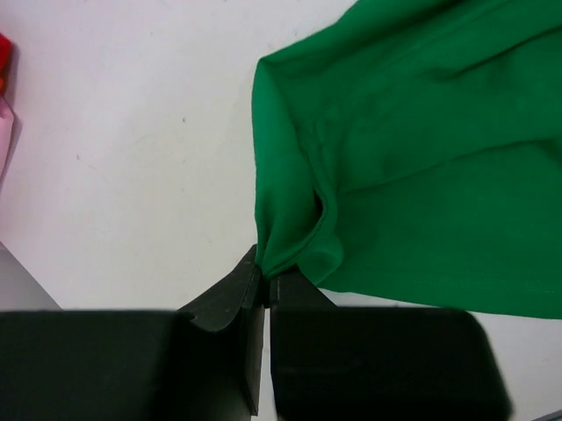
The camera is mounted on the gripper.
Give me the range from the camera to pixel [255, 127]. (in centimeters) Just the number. 21.5
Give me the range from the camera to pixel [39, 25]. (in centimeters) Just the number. 27.8
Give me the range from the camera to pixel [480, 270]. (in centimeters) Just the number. 21.2
